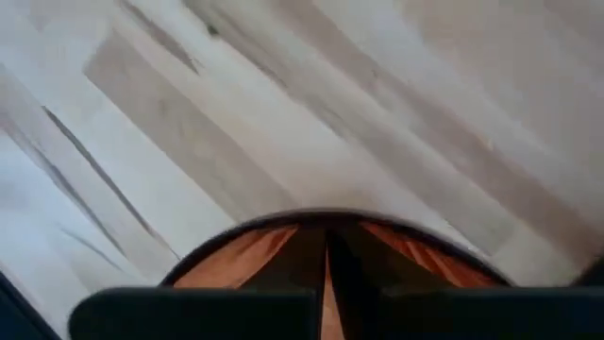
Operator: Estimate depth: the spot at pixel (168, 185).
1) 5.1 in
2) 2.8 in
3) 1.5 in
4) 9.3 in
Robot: 4) 9.3 in
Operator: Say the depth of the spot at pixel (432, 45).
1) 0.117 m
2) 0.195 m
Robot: 2) 0.195 m
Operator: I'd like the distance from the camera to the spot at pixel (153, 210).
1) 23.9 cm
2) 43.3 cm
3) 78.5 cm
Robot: 1) 23.9 cm
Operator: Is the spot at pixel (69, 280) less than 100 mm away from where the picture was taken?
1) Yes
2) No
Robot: 2) No
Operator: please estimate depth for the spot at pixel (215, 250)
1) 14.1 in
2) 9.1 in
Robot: 2) 9.1 in
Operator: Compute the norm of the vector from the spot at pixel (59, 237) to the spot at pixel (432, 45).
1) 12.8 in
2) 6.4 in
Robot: 1) 12.8 in
